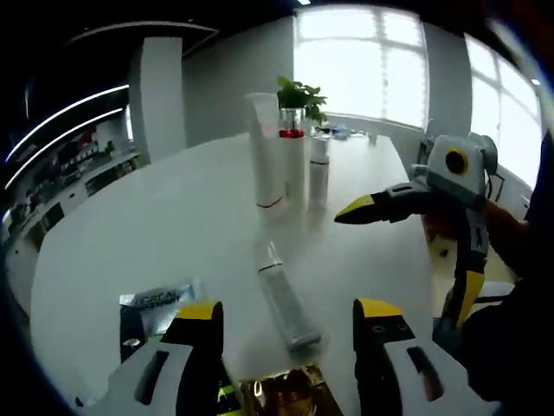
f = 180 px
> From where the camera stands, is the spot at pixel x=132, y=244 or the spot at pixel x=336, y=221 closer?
spot at pixel x=336, y=221
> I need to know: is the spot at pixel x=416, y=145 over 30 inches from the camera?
yes
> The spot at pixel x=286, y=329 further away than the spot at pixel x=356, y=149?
no
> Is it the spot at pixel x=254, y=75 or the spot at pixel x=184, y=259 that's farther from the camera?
spot at pixel x=254, y=75
